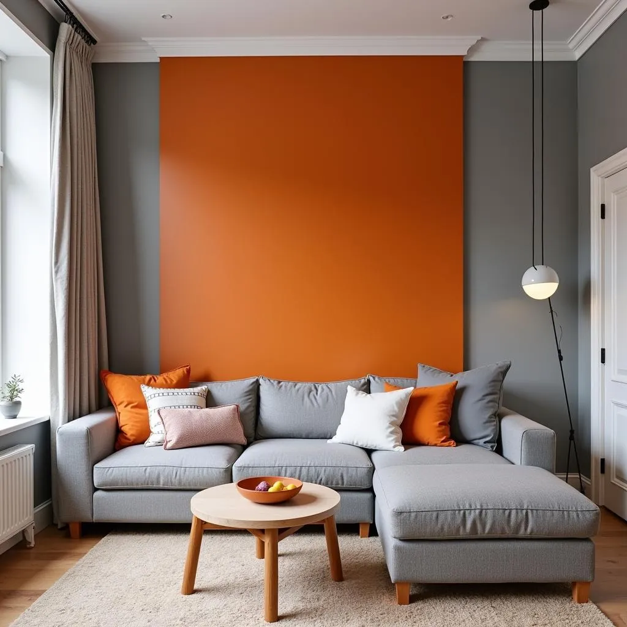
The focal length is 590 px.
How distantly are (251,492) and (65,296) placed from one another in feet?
5.96

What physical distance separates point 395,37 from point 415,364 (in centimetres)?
225

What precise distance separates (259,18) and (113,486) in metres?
2.98

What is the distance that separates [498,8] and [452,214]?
1288 millimetres

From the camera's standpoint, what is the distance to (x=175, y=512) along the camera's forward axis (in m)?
3.21

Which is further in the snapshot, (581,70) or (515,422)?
(581,70)

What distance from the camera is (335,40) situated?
159 inches

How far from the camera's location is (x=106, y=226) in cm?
414

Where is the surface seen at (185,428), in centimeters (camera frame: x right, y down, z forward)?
(-73, 66, 339)

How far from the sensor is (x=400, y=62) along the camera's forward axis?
13.5 ft

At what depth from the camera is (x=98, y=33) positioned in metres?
3.98

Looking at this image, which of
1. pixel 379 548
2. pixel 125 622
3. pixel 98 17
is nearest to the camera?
pixel 125 622

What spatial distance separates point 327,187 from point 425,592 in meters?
2.63

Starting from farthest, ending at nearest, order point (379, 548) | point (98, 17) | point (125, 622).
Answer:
point (98, 17) > point (379, 548) > point (125, 622)

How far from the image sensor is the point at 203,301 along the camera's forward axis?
413cm

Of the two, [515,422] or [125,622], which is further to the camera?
[515,422]

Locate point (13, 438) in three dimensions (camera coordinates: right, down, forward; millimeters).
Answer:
(-1617, 671, 3176)

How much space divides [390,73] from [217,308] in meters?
2.04

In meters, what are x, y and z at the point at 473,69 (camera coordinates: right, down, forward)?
(1.13, -1.72, 4.15)

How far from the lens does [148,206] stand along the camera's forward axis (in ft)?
13.6

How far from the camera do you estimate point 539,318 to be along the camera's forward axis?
4109 mm

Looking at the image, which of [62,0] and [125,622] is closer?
[125,622]

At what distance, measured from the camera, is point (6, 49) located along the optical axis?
11.5ft
